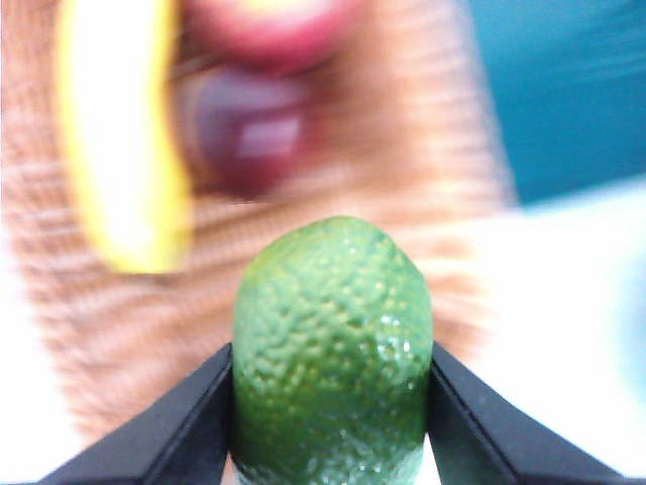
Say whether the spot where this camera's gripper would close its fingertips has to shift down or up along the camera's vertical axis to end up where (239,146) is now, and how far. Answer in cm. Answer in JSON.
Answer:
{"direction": "up", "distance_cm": 6.9}

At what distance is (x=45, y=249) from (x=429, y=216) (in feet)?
0.562

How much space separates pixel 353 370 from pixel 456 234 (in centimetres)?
14.2

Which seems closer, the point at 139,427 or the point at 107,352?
the point at 139,427

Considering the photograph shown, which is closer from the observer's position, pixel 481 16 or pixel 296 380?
pixel 296 380

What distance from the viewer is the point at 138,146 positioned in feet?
0.675

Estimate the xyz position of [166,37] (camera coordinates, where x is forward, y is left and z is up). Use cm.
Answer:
(21.0, 7.5, 9.3)

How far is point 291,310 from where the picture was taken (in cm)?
9.0

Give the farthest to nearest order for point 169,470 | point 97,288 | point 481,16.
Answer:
point 481,16 → point 97,288 → point 169,470

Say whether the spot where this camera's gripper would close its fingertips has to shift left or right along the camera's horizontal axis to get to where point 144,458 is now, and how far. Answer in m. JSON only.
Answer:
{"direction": "left", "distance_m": 0.030}

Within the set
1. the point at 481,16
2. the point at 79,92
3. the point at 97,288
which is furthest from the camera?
the point at 481,16

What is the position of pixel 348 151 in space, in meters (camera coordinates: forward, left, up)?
(0.245, -0.010, 0.049)

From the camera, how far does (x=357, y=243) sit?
3.89 inches

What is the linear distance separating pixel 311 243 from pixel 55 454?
241 mm

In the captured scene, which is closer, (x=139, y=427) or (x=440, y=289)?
(x=139, y=427)

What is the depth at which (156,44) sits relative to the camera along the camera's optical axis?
0.207 m

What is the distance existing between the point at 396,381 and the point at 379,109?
0.160 meters

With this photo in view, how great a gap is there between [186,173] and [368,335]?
175 millimetres

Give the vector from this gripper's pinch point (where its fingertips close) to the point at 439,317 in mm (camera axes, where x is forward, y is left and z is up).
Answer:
(98, -52, -6)

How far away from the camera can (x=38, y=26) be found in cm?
22.0

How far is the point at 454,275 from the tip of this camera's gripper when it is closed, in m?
0.112

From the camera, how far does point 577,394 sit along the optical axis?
27.1 centimetres

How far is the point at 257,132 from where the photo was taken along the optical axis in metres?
0.187

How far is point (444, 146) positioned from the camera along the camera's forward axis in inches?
7.98

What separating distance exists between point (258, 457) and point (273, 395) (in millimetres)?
14

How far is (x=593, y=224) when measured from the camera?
0.876 ft

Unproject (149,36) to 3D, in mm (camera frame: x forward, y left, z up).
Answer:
(204, 80, 91)
